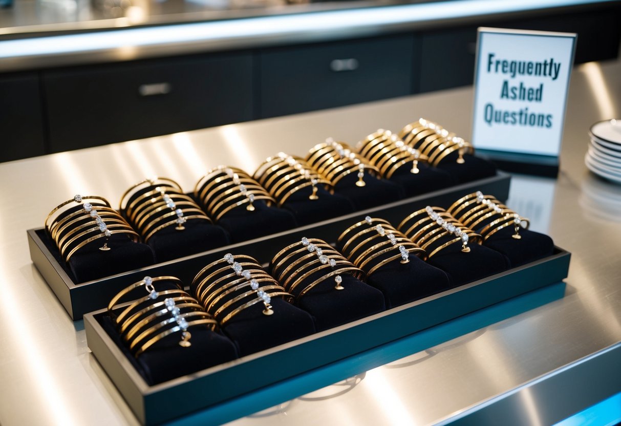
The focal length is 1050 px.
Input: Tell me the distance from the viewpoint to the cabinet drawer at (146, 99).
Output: ~208.9 centimeters
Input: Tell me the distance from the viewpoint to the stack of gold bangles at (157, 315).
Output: ~85.3 centimeters
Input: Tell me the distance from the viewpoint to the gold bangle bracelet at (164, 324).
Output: ~84.6 centimeters
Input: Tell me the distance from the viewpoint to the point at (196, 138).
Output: ~137.3 centimeters
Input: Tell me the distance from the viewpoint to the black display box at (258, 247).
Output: ~101.8 centimeters
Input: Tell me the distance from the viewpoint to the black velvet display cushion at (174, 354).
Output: ~83.3 centimeters
